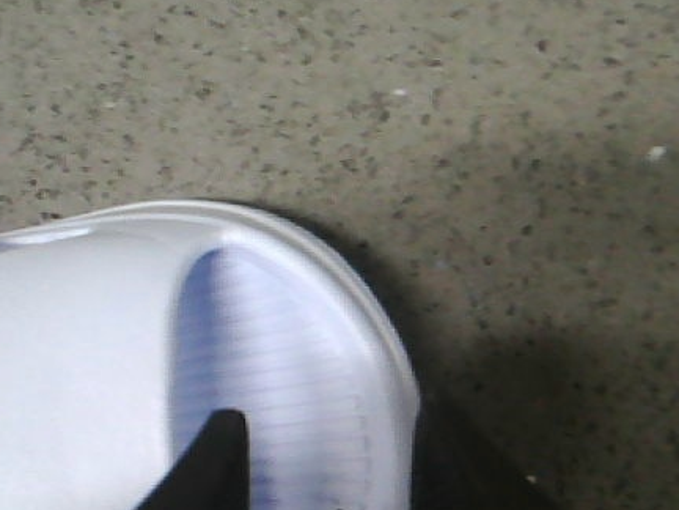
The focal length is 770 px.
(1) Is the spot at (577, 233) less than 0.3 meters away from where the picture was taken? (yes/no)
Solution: Yes.
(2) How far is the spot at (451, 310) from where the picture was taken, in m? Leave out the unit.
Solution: 0.185
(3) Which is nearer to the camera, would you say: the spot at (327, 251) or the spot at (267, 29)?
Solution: spot at (327, 251)
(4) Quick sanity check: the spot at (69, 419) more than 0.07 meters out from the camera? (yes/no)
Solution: Yes.
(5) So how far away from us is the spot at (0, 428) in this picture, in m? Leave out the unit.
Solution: 0.155
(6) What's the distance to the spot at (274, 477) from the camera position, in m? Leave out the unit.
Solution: 0.168
